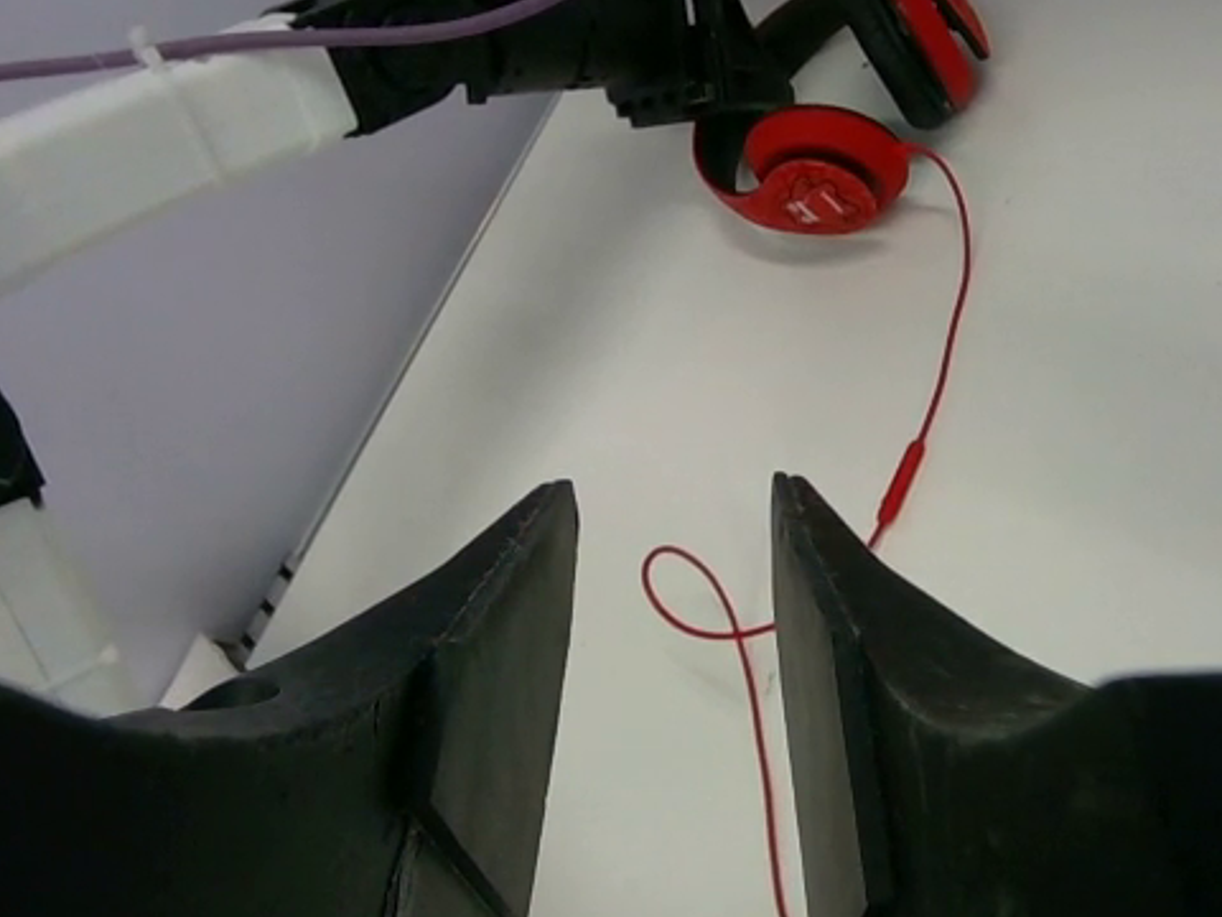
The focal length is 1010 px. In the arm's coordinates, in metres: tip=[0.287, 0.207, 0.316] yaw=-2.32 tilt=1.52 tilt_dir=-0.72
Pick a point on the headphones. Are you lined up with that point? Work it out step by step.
Headphones: at (831, 169)
Where the gripper would land if it went straight down: (1198, 834)
Error right in the picture ≈ -0.071 m
Error up in the picture ≈ 0.310 m
Picture right, in the arm's axes = (cos(yaw), sin(yaw)) = (cos(-2.32), sin(-2.32)) = (-0.681, -0.732)
Picture up, in the arm's axes = (-sin(yaw), cos(yaw)) = (0.732, -0.681)
Move = error right · picture right + error up · picture up = -0.071 · (-0.681, -0.732) + 0.310 · (0.732, -0.681) = (0.275, -0.159) m
Goal = tip + move = (0.287, 0.207) + (0.275, -0.159) = (0.562, 0.048) m
Length of the move = √(0.275² + (-0.159)²) = 0.318 m
Lined up (within 0.02 m)? 0.318 ≥ 0.02, so no
